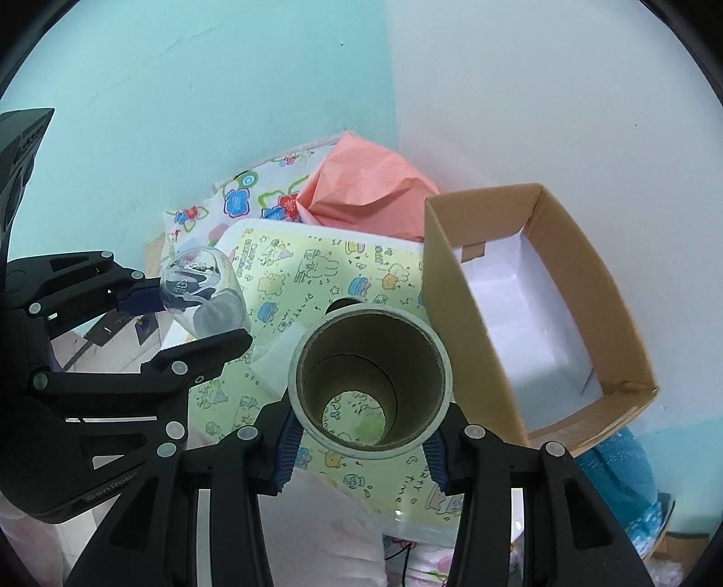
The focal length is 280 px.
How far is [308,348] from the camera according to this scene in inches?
3.29

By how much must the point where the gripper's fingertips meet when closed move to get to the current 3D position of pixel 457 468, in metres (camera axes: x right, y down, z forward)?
(0.025, 0.009, -0.064)

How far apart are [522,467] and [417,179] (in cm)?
37.5

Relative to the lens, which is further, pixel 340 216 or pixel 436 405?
pixel 340 216

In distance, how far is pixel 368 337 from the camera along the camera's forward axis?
101mm

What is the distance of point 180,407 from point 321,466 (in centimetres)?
21.2

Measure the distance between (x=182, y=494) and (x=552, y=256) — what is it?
0.348 meters

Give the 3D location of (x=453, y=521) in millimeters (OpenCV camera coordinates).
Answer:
(100, 242, 226)

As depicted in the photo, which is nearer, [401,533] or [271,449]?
[271,449]

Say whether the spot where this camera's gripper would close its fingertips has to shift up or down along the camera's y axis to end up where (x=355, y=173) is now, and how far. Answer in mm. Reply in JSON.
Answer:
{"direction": "up", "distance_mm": 227}

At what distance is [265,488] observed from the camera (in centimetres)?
6.1

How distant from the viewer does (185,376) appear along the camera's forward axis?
95 mm

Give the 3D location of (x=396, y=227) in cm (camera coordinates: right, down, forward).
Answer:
(4.9, -11.1, 39.6)

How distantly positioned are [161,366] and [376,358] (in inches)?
3.74

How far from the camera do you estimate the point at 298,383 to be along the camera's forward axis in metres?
0.080

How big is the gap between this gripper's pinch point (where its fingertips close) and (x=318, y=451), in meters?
0.181

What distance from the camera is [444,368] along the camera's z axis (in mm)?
79

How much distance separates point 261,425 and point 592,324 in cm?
29.8

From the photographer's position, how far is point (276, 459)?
68mm

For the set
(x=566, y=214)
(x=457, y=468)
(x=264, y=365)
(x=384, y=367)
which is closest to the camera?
(x=457, y=468)

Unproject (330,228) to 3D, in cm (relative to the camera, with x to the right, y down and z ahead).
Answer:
(-4.6, -10.8, 38.6)

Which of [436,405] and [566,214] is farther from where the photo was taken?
[566,214]

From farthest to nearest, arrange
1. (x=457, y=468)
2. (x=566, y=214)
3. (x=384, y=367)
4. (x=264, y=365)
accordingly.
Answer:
(x=264, y=365) > (x=566, y=214) > (x=384, y=367) > (x=457, y=468)

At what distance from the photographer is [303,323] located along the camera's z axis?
32.3cm

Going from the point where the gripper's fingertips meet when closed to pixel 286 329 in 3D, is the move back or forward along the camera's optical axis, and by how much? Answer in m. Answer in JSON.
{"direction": "forward", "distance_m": 0.192}

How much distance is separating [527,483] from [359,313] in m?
0.078

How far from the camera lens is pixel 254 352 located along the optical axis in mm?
307
